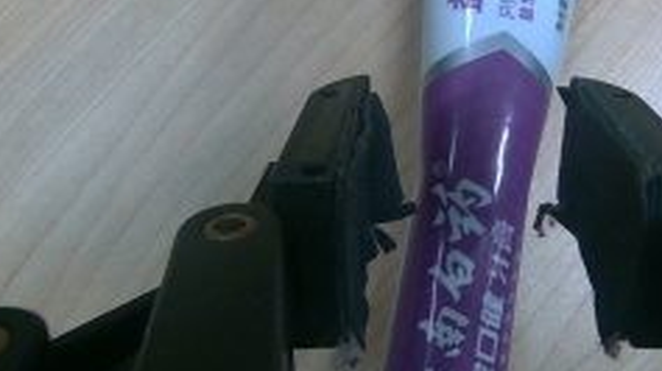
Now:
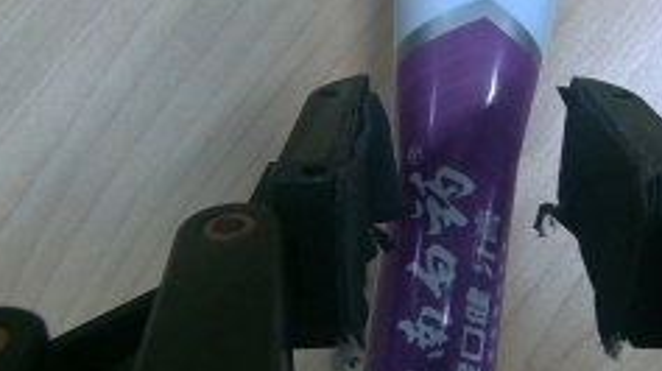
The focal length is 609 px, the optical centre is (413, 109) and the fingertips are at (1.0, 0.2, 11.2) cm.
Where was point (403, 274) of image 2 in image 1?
[425, 277]
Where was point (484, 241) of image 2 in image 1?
[500, 249]
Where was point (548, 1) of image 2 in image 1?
[559, 38]
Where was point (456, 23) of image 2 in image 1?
[478, 54]
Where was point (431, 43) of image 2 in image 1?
[455, 70]
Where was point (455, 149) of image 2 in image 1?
[475, 164]
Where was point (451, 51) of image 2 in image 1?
[472, 78]
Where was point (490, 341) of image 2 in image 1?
[502, 345]
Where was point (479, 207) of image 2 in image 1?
[495, 218]
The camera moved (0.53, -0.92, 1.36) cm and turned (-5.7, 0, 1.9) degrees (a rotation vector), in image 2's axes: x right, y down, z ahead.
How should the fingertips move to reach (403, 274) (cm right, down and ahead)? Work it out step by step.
Match in image 1: (425, 277)
Lens distortion: small
Without the rotation = (425, 277) rotated by (5.7, 0, -1.9) degrees = (429, 213)
Shift in y = 213 - 274 = -61 px
Pixels from centre = 213 - 109 = 104 px
Depth = (focal length * move down - pixels from centre * move ahead) / shift = (609 * (-0.92) - 104 * 1.36) / (-61) = (-560.28 - 141.44) / (-61) = -701.72 / (-61) = 11.5 cm
Right of the camera = (x - centre x) * depth / focal length = (403 - 413) * 11.5 / 609 = -0.2 cm
Down from the camera = (y - centre y) * depth / focal length = (274 - 109) * 11.5 / 609 = 3.1 cm
From the fingertips = (right, down, depth) - fingertips = (-0.2, 3.1, 11.5) - (1.0, 0.2, 11.2) = (-1.2, 2.9, 0.3) cm
Between the fingers? no
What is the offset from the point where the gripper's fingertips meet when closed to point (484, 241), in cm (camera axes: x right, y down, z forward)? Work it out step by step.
Match in image 1: (500, 249)
Lens distortion: small
Without the rotation = (500, 249) rotated by (5.7, 0, -1.9) degrees = (502, 184)
Shift in y = 184 - 241 = -57 px
Pixels from centre = 184 - 109 = 75 px
Depth = (focal length * move down - pixels from centre * move ahead) / shift = (609 * (-0.92) - 75 * 1.36) / (-57) = (-560.28 - 102) / (-57) = -662.28 / (-57) = 11.6 cm
Right of the camera = (x - centre x) * depth / focal length = (484 - 413) * 11.6 / 609 = 1.4 cm
Down from the camera = (y - centre y) * depth / focal length = (241 - 109) * 11.6 / 609 = 2.5 cm
From the fingertips = (right, down, depth) - fingertips = (1.4, 2.5, 11.6) - (1.0, 0.2, 11.2) = (0.4, 2.3, 0.4) cm
Between the fingers? no
